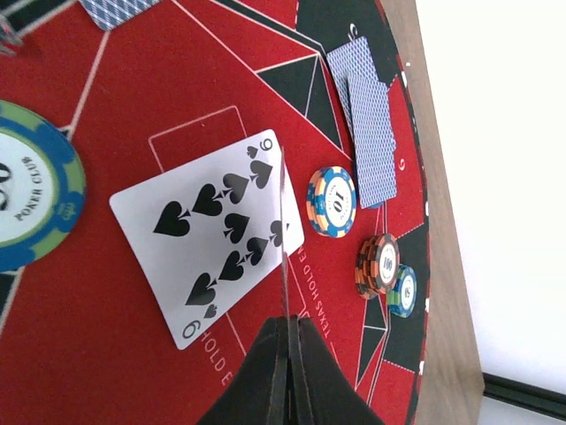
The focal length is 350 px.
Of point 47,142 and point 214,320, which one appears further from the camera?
point 214,320

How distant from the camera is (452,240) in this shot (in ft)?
1.395

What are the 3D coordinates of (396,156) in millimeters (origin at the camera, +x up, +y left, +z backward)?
(46, -95, -283)

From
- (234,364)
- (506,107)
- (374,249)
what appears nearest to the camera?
(234,364)

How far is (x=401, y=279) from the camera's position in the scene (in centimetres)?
26.6

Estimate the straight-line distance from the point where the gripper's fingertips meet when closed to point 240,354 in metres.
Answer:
0.064

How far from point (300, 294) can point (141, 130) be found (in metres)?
0.114

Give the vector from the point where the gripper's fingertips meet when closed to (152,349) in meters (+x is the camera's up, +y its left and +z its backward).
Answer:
(-0.013, 0.046, -0.023)

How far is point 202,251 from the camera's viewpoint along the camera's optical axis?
13.2 cm

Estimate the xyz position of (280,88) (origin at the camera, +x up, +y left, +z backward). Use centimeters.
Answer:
(6.1, 0.0, -17.1)

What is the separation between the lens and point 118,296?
4.31 inches

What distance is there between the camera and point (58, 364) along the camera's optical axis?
9.6 cm

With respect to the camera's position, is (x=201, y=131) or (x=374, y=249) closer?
(x=201, y=131)

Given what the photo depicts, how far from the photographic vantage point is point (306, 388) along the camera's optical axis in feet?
0.203

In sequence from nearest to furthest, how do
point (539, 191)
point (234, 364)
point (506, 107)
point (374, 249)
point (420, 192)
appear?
point (234, 364), point (374, 249), point (420, 192), point (506, 107), point (539, 191)

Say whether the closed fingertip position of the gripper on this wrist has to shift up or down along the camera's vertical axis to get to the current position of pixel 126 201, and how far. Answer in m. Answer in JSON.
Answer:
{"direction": "up", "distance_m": 0.038}

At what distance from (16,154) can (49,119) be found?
0.72 inches

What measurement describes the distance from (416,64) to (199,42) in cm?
26.5

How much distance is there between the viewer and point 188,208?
0.421 feet

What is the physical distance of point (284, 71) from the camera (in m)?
0.173

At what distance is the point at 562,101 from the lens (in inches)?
12.89

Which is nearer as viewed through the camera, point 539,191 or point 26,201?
point 26,201

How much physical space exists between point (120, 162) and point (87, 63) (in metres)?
0.030

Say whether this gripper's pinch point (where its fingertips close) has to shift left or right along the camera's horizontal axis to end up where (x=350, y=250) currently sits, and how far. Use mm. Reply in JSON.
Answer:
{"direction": "right", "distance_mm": 43}

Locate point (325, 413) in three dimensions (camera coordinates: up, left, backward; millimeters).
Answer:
(-30, -7, -52)

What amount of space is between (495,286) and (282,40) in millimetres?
488

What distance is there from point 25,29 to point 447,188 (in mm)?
414
